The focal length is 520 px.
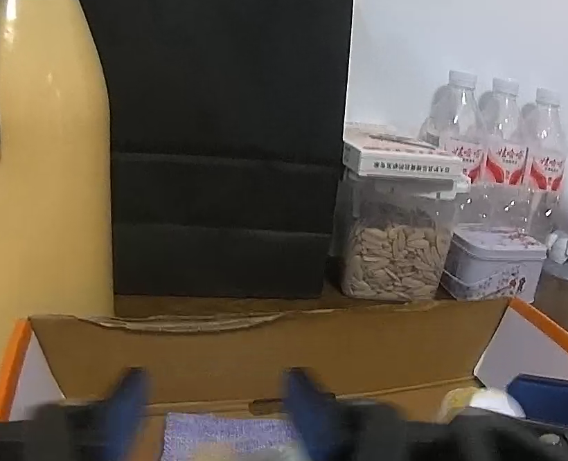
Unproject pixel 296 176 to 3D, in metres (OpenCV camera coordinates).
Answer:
(0.011, -0.046, 0.442)

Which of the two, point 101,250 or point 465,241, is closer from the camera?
point 101,250

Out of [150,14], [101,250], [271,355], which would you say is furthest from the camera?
[150,14]

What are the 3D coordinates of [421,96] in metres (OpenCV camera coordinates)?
(0.159, -0.152, 0.564)

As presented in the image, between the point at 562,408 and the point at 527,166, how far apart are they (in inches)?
17.72

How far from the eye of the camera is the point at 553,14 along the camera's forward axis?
21.83 inches

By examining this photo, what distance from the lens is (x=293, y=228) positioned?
0.457m

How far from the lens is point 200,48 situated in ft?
1.331

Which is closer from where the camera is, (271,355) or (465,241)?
(271,355)

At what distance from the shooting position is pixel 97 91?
0.311 metres

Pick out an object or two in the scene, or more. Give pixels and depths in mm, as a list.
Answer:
- purple cloth (220, 429): 276 mm
- seed jar (397, 232): 463 mm
- black paper bag (227, 114): 424 mm
- tin (494, 263): 488 mm
- yellow thermos jug (16, 149): 263 mm

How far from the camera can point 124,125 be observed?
415mm

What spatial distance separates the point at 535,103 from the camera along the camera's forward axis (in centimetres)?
57.3

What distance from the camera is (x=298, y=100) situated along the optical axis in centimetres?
42.4

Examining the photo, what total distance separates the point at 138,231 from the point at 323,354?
0.212 metres

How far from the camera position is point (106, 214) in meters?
0.346

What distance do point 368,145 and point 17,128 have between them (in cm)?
27.5

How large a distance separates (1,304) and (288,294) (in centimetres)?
26.0
